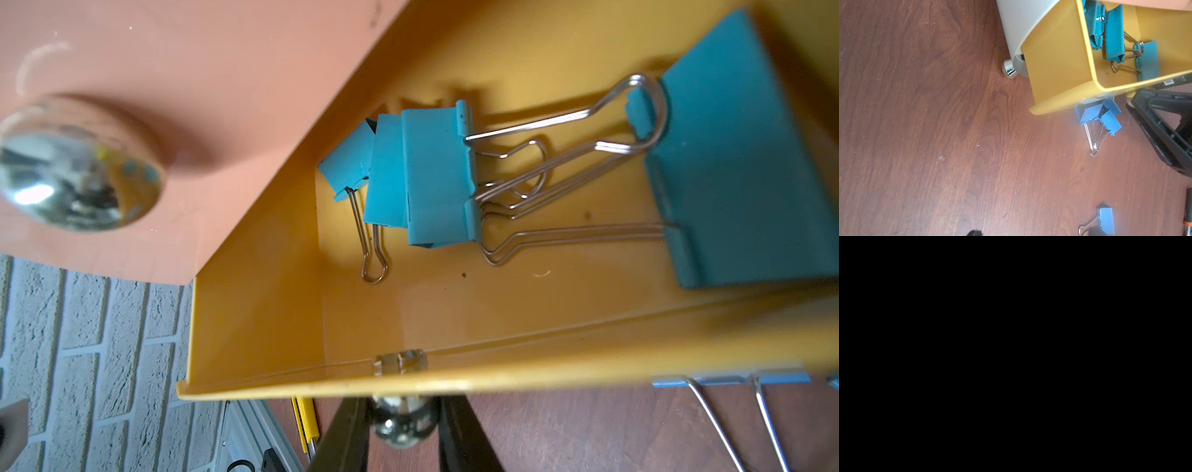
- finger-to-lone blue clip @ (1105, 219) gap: 29.9cm
